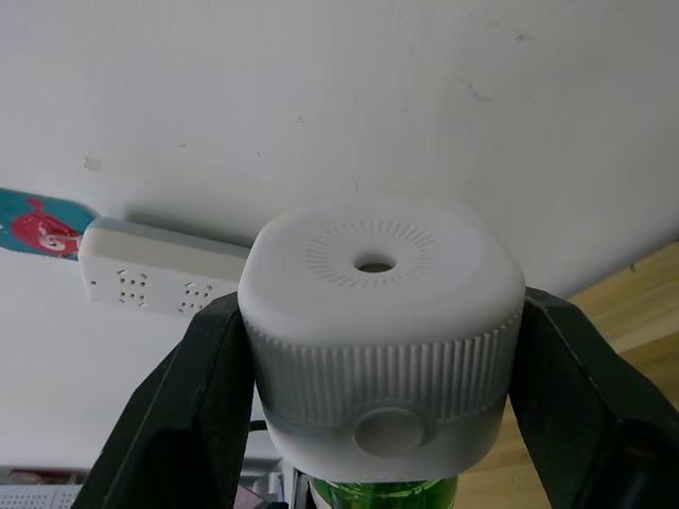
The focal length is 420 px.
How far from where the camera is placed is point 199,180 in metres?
0.27

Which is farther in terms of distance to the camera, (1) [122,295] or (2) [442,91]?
(1) [122,295]

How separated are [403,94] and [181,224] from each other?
184 millimetres

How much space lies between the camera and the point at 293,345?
0.07 m

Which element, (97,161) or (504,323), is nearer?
(504,323)

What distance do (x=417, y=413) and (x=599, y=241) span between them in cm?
31.3

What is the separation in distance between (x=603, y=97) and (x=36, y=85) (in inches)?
11.48

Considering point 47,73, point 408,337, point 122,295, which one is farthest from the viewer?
point 122,295

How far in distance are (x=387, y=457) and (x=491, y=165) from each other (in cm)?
21.3

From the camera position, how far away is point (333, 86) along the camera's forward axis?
0.686ft

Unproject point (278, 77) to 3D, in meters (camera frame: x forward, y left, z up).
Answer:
(0.205, 0.030, 0.087)

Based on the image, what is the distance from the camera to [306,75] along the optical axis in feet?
0.67

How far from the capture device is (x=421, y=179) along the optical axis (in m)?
0.26

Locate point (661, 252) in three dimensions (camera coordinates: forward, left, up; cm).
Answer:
(27.3, -21.6, 0.0)

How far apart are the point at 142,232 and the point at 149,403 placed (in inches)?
9.18

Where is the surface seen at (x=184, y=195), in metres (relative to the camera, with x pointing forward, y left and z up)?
(0.278, 0.104, 0.039)

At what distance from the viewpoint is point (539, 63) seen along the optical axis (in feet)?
0.65

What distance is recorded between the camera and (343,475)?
8.2cm

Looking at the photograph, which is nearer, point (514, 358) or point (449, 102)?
point (514, 358)

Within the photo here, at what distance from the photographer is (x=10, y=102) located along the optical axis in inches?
8.55

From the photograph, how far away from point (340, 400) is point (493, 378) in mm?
28

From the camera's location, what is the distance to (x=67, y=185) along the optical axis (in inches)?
10.62

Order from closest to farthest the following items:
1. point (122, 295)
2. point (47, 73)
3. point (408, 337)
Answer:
point (408, 337) → point (47, 73) → point (122, 295)
